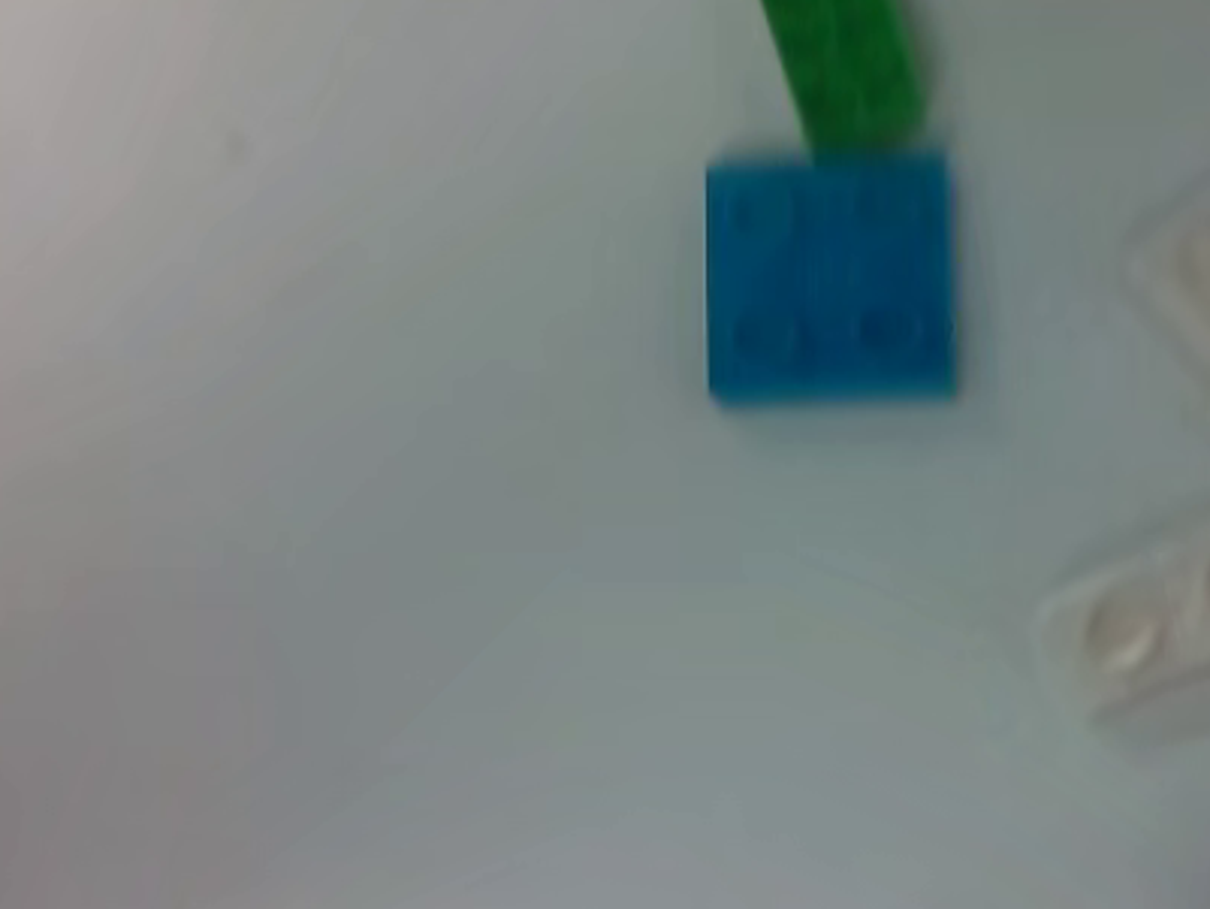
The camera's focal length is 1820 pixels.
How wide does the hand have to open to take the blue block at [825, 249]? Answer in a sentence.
The real-world width of the blue block at [825, 249] is close to 1.2 in.
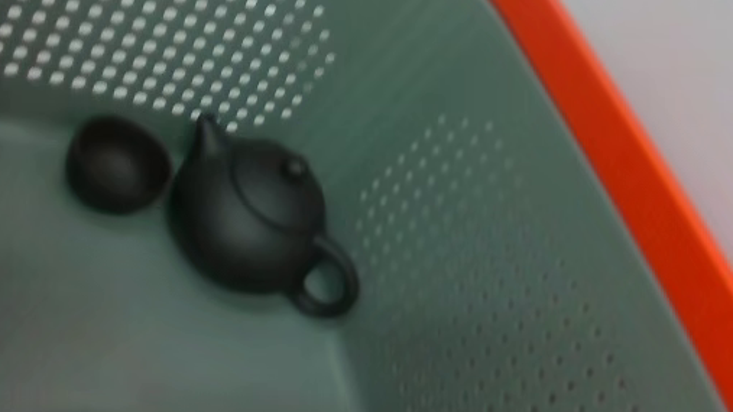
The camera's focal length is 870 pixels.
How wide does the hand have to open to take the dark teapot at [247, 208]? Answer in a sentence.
The real-world width of the dark teapot at [247, 208] is close to 3.4 in.
